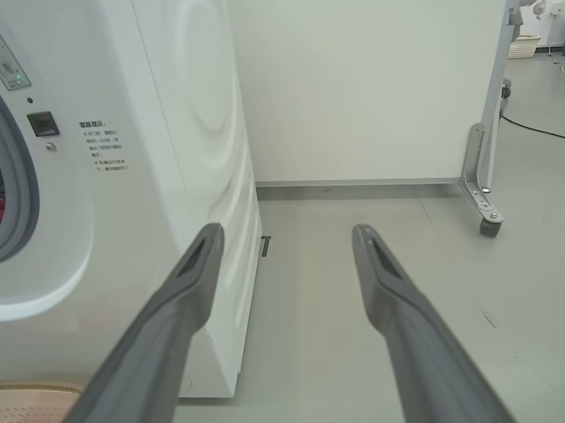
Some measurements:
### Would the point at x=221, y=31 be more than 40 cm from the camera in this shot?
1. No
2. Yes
2. Yes

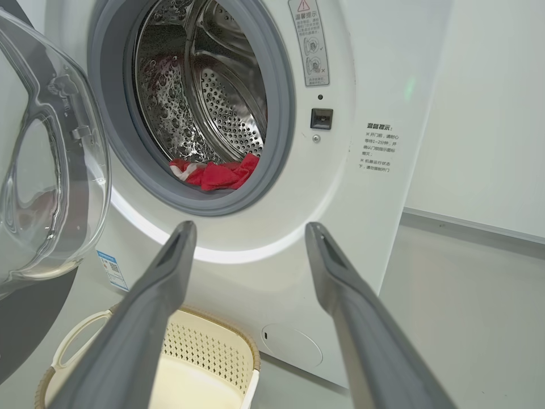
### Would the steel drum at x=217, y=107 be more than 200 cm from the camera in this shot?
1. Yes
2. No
2. No

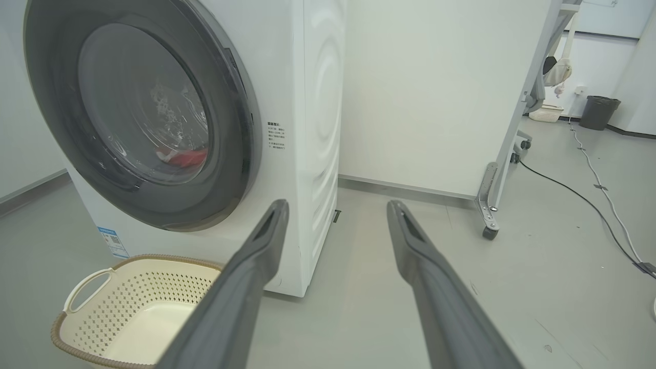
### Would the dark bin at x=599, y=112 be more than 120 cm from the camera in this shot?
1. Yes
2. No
1. Yes

